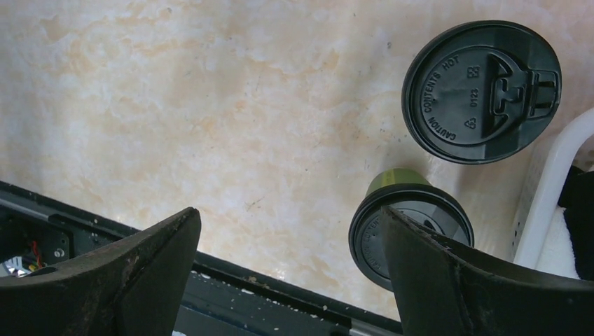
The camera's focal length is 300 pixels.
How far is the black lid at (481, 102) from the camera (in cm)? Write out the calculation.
True size ≈ 8.6 cm
Opposite edges: (481, 21), (481, 163)
Size in the image = 163 - 21 = 142 px
Distance from the camera = focal length · true size / size in the image = 300 · 8.6 / 142 = 18.2 cm
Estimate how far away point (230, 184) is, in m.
0.376
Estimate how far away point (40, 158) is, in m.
0.439
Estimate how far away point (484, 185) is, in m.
0.307
